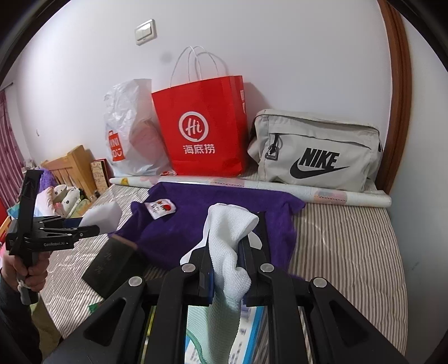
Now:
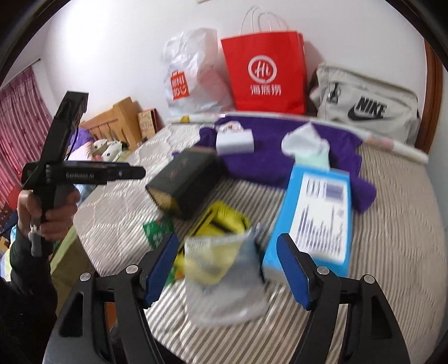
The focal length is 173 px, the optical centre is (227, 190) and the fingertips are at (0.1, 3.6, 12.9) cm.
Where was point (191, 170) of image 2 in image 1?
[115, 264]
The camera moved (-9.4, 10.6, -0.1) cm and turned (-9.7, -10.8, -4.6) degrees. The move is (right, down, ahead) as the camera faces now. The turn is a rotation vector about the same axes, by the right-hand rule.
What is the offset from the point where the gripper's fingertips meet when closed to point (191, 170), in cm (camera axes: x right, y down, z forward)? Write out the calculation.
Match in image 1: (115, 264)
Lens distortion: too large to triangulate
Depth by eye ≈ 27.1 cm
Right of the camera = (x − centre x) × depth ÷ focal length = (191 − 227) × 27.1 ÷ 173 = -5.6 cm
Down from the camera = (y − centre y) × depth ÷ focal length = (170 − 190) × 27.1 ÷ 173 = -3.1 cm
Offset = (right, down, depth) − fingertips = (-5.6, -3.1, 27.1) − (0.1, 3.6, 12.9) = (-5.7, -6.7, 14.2) cm
Between the fingers? no
